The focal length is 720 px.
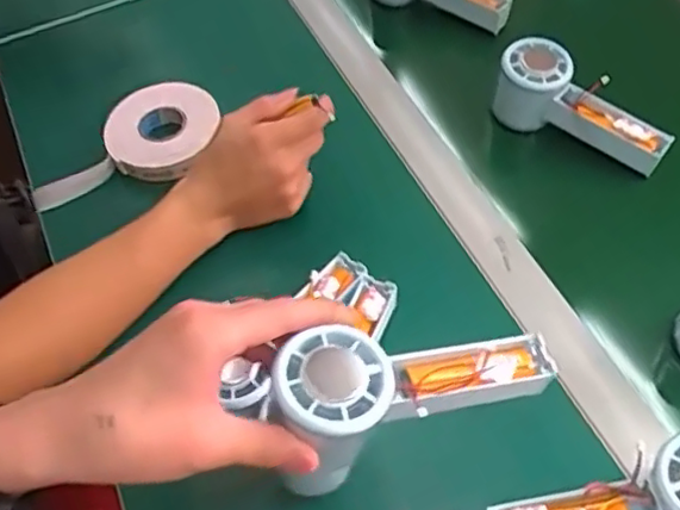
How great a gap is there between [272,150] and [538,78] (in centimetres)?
23.3

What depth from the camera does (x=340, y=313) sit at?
35.9 cm

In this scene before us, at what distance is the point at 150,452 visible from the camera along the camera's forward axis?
318mm

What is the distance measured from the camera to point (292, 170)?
1.737 feet

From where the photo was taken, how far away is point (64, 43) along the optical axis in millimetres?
805

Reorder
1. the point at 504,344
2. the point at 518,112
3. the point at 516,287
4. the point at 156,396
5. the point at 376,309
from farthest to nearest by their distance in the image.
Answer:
1. the point at 518,112
2. the point at 516,287
3. the point at 376,309
4. the point at 504,344
5. the point at 156,396

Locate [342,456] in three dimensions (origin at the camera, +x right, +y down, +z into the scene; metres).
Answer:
(0.001, 0.105, 0.373)

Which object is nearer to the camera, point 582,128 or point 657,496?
point 657,496

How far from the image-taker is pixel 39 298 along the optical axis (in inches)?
19.74

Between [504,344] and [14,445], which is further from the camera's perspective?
[504,344]

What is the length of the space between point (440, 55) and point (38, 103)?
531 millimetres

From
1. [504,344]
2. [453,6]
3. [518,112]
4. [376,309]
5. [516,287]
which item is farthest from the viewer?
[453,6]

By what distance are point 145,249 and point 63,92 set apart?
0.49 metres

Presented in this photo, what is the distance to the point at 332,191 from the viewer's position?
0.69 meters

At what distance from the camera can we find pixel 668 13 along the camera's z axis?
973 mm

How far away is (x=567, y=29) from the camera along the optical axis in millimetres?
1034

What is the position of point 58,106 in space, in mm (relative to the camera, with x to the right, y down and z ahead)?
(-370, -195, 945)

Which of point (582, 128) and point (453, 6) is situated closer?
point (582, 128)

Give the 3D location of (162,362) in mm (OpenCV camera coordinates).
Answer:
(-78, 48, 317)

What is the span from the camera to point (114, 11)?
77.1 cm

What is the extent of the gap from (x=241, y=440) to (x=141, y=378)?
0.05 metres

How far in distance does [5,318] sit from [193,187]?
158mm

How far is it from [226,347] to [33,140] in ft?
2.64
